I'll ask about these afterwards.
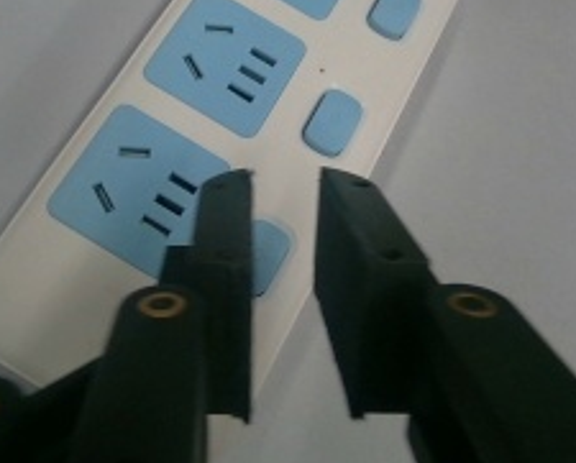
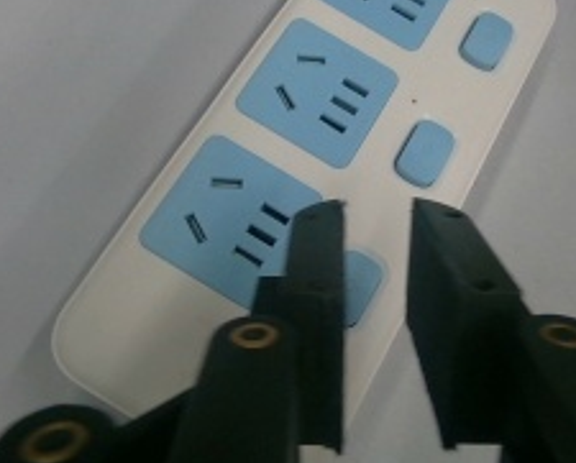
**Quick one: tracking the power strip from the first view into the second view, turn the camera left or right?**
right

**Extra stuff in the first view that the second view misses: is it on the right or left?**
right

